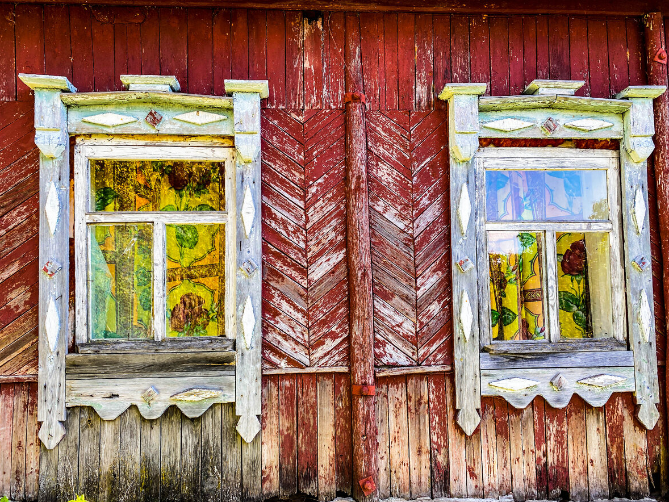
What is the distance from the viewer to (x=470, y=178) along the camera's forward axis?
3.26m

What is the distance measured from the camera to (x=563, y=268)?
343cm

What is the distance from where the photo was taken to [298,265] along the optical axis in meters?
3.19

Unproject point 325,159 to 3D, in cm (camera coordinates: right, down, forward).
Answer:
(-7, -64, 325)

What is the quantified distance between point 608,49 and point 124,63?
3.50 meters

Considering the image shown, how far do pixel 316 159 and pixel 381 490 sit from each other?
2.30m

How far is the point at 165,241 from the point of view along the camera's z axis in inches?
125

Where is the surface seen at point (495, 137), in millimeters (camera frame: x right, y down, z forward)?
(1133, -801, 3278)

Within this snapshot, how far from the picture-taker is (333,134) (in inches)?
129

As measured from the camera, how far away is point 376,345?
10.5 feet

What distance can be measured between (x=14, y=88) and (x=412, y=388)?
3.37 m

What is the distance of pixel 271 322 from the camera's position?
316 centimetres

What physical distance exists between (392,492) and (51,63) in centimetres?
372

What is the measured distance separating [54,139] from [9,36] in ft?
2.85

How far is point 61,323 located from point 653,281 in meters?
4.09

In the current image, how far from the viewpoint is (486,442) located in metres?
3.21

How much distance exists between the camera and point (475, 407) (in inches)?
125

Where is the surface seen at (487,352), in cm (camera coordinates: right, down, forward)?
(105, 70, 321)
